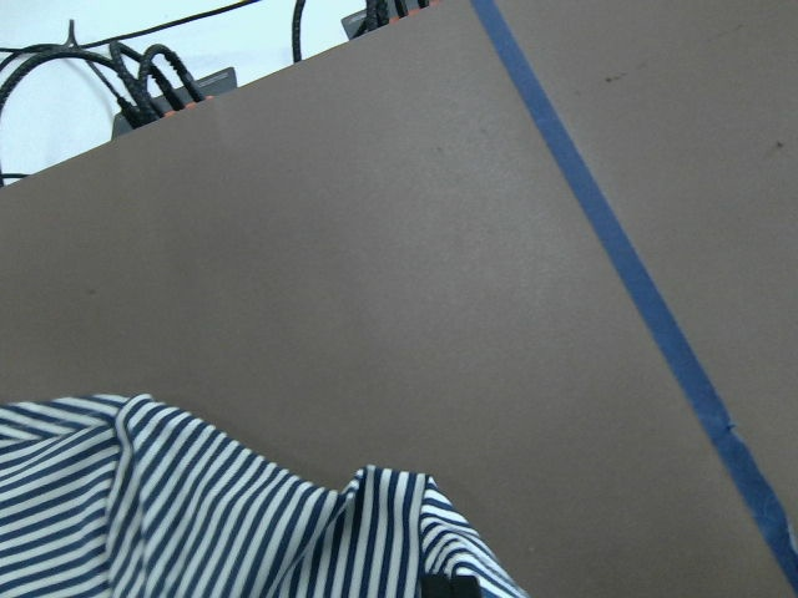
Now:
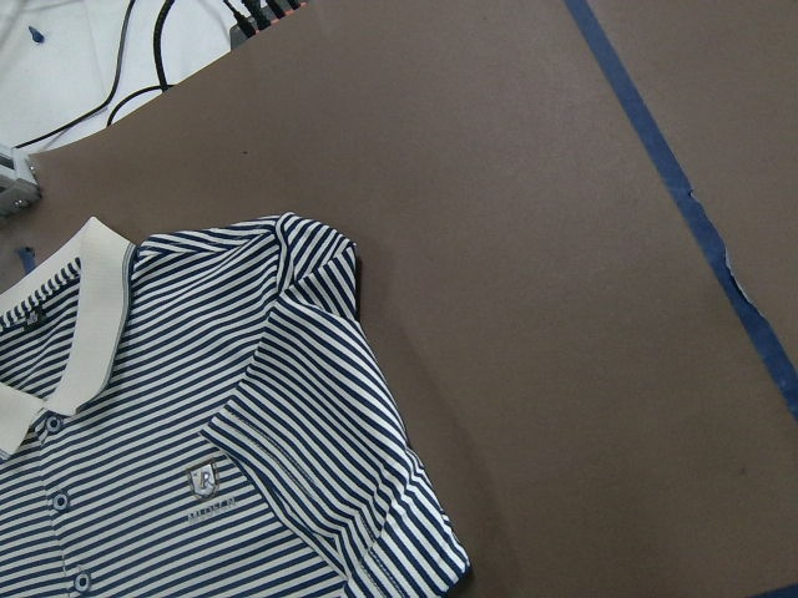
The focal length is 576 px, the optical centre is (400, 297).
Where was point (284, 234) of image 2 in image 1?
[130, 433]
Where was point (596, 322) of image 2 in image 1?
out of view
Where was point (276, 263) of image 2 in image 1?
[109, 478]
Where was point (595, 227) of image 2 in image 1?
[595, 464]
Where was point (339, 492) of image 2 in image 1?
out of view
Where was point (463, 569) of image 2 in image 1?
out of view
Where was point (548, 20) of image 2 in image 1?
[524, 161]
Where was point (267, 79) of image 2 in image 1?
[138, 193]
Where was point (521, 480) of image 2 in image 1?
out of view
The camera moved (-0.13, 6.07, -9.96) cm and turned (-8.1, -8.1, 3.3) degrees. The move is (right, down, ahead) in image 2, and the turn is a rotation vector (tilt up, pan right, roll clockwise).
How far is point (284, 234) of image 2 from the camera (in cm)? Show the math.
In image 1: (130, 433)
Lens distortion: small
Without the rotation = (130, 433) rotated by (8.1, 8.1, -3.3) degrees = (234, 356)
Parallax in y = 356 - 234 = 122 px
Pixels from centre = 356 - 297 = 59 px
Depth = (focal length × move down - pixels from centre × move ahead) / parallax = (576 × 6.07 - 59 × (-9.96)) / 122 = (3496.32 - (-587.64)) / 122 = 4083.96 / 122 = 33.5 cm
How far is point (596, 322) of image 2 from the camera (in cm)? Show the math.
In image 1: out of view, so can't triangulate
Depth by eye ≈ 28.4 cm
